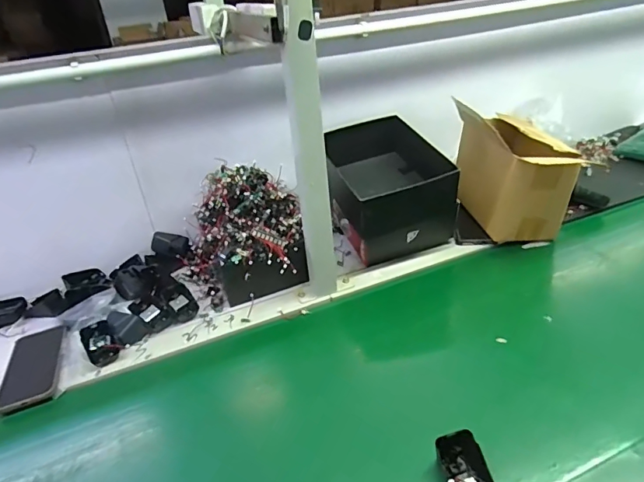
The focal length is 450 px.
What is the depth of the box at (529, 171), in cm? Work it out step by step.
Edge pixels: (502, 114), (502, 243)
Actual size ≈ 25.7 cm
Size in pixels = 243 − 114 = 129 px
Distance from the camera = focal length × actual size ÷ size in pixels = 450 × 25.7 ÷ 129 = 89.7 cm
